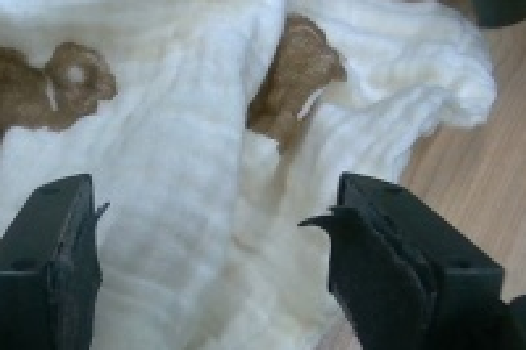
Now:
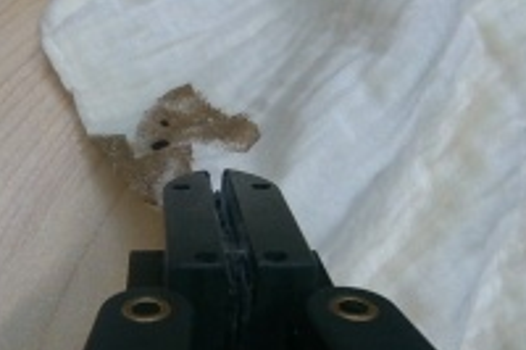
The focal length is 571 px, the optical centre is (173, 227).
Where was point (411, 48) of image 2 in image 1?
out of view
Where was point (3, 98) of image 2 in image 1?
out of view
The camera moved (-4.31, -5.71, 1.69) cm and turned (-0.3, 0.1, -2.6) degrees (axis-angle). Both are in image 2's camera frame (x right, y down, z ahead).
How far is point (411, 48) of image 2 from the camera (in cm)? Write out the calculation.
In image 1: out of view, so can't triangulate
Depth by eye ≈ 13.3 cm
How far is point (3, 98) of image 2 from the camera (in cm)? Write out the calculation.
In image 1: out of view, so can't triangulate
Depth by eye ≈ 15.7 cm
